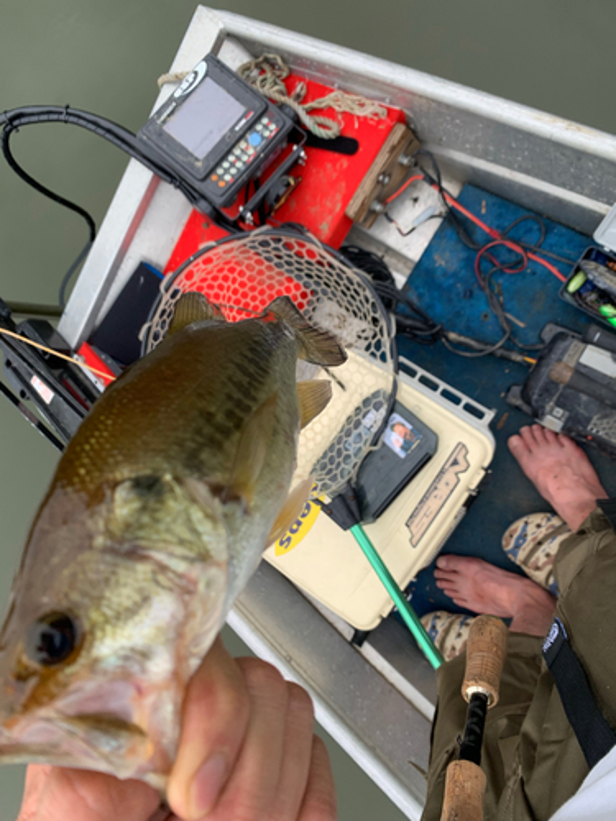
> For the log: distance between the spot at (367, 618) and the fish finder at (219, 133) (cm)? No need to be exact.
78 centimetres
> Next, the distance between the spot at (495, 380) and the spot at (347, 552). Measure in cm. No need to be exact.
45 centimetres
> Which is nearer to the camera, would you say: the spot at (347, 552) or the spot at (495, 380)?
the spot at (347, 552)
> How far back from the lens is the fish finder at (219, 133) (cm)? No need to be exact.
104 centimetres
